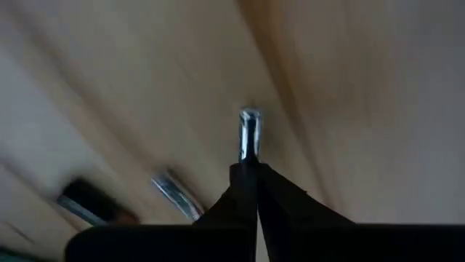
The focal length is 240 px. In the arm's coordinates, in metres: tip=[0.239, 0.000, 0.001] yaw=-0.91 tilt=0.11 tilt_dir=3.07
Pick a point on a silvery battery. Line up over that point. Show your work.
Silvery battery: pixel (249, 134)
Spot straight below the gripper: (255, 164)
Error right in the image ~ -0.003 m
Error up in the image ~ 0.019 m
Image right, in the arm's axes = (cos(yaw), sin(yaw)) = (cos(-0.91), sin(-0.91)) = (0.614, -0.790)
Image up, in the arm's axes = (-sin(yaw), cos(yaw)) = (0.790, 0.614)
Move = error right * image right + error up * image up = -0.003 * (0.614, -0.790) + 0.019 * (0.790, 0.614) = (0.013, 0.014) m
Target = tip + move = (0.239, 0.000) + (0.013, 0.014) = (0.252, 0.014) m
Length of the move = sqrt(0.013**2 + 0.014**2) = 0.019 m
Lined up before moving (within 0.02 m)? 0.019 < 0.02, so yes
